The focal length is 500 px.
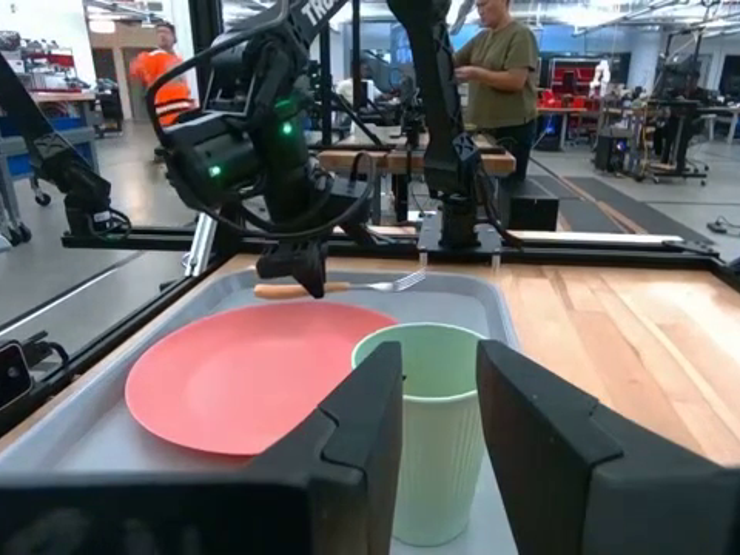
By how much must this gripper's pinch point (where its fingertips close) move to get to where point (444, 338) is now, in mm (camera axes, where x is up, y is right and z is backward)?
(-17, 27, -182)

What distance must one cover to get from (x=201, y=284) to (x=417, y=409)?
50.6 centimetres

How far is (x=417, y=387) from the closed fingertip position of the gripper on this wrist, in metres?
0.195

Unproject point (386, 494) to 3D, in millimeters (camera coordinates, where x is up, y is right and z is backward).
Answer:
(-32, 3, -74)

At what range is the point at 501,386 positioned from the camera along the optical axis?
0.088 m

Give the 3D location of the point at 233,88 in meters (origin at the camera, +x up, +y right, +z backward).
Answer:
(0.171, -0.122, -0.460)

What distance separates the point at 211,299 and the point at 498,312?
0.343 metres

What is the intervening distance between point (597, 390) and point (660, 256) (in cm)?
39.5

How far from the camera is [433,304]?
0.602m

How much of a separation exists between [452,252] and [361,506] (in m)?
0.700

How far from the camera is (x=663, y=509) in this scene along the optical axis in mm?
45

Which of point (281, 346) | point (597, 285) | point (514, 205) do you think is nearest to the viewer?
point (281, 346)

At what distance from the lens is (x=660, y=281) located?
2.150 ft

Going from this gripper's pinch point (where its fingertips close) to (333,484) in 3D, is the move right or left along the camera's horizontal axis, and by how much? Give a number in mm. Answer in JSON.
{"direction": "left", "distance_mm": 20}

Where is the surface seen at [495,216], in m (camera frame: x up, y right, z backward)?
(0.094, 0.196, -0.768)

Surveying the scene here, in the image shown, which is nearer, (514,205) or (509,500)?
(509,500)

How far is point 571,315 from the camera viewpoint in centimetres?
56.1

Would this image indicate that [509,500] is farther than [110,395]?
No

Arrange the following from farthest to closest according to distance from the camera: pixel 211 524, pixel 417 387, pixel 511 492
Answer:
pixel 417 387 > pixel 511 492 > pixel 211 524

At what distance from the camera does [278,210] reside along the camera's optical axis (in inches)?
19.66

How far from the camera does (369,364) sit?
88 mm

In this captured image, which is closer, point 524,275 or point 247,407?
point 247,407

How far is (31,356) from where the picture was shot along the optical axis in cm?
43.4

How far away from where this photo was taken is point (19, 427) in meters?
0.403

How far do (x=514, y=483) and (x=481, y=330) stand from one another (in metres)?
0.461

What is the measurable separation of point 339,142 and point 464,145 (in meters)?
1.641

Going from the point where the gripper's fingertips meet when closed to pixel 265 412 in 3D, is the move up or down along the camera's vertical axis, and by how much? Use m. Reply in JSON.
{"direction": "down", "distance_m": 0.087}
